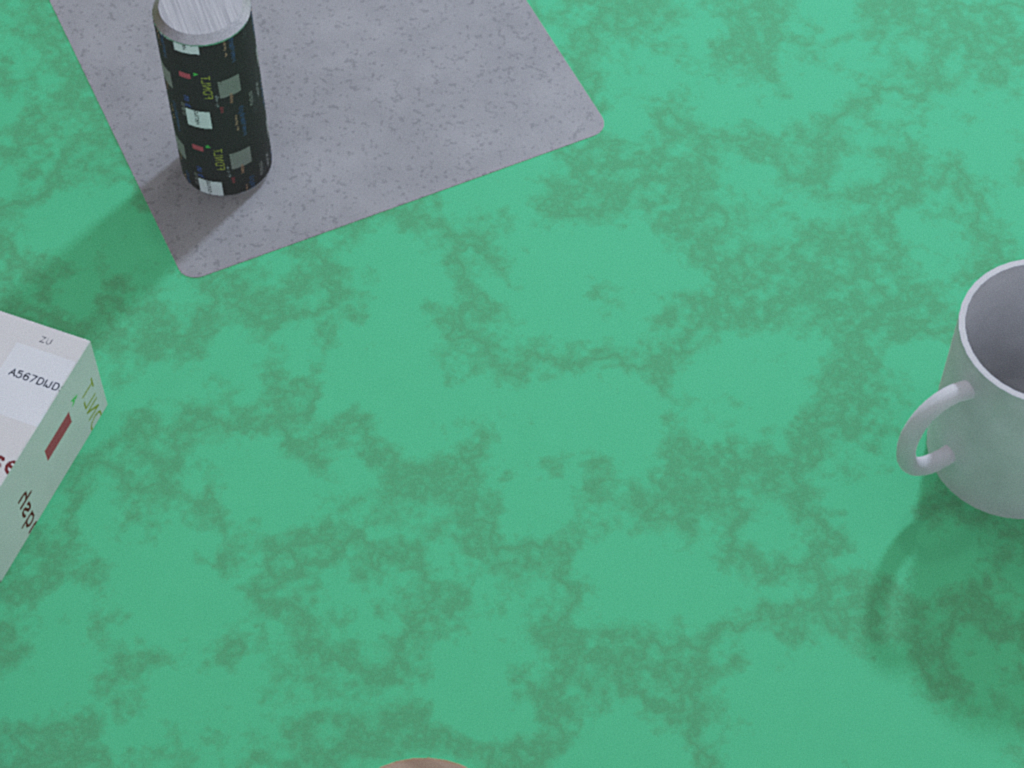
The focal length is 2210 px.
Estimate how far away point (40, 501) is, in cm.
115.4
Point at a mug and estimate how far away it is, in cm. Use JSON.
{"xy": [977, 402], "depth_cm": 110.0}
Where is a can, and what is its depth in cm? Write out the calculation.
Location: (214, 93)
Opposite edges: (169, 101), (262, 88)
Apparent size = √((262 - 169)² + (101 - 88)²) = 94 px
Real size ≈ 5.2 cm
Distance from the camera = focal length × real size / apparent size = 2210 × 5.2 / 94 = 122.3 cm
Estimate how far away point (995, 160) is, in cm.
129.8
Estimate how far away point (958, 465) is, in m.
1.148
